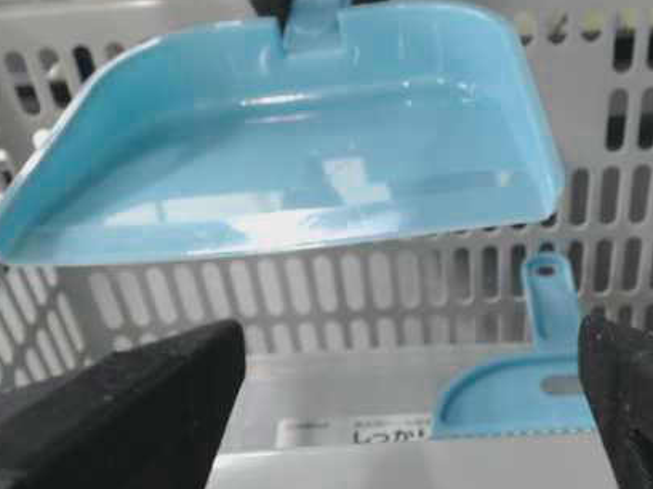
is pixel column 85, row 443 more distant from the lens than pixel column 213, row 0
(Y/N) N.
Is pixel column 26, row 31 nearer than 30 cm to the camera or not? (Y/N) N.
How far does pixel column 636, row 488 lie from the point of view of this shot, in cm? 12.8 cm.
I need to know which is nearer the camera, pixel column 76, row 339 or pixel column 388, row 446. Pixel column 388, row 446.
